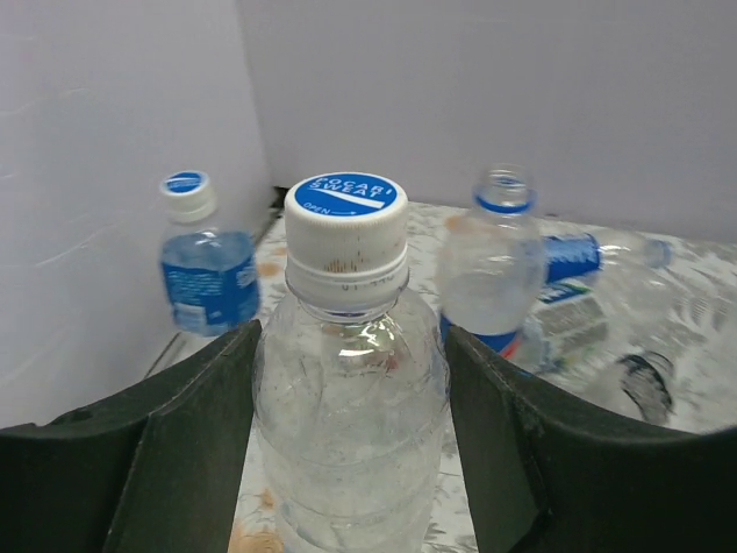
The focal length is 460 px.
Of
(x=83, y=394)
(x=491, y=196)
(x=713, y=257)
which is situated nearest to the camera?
(x=491, y=196)

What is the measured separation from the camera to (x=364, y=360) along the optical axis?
0.374 ft

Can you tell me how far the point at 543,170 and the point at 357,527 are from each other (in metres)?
0.541

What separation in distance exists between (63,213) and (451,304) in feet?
1.023

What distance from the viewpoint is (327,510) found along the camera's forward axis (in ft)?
0.438

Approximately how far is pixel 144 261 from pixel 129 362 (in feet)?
0.340

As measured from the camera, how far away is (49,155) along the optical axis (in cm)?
33.8

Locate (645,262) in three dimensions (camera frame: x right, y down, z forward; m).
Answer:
(0.307, -0.015, 0.507)

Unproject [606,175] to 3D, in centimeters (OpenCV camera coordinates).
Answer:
(29.3, -12.5, 56.6)

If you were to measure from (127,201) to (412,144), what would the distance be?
13.95 inches

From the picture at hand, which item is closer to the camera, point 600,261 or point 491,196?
point 491,196

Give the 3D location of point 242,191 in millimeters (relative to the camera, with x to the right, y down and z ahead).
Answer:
(-172, -116, 618)

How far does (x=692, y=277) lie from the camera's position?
515 millimetres

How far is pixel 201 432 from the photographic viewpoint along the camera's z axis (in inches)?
3.69

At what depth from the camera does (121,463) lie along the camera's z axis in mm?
63

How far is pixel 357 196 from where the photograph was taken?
0.344 feet

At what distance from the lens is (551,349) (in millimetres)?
382

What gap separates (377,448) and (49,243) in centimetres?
34.7

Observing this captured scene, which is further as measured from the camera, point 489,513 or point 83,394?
point 83,394

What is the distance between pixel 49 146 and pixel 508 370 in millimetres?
379

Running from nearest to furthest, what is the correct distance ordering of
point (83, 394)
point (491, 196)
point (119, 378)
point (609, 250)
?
point (491, 196) → point (83, 394) → point (119, 378) → point (609, 250)

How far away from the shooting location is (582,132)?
0.541 meters

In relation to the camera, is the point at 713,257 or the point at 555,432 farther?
the point at 713,257
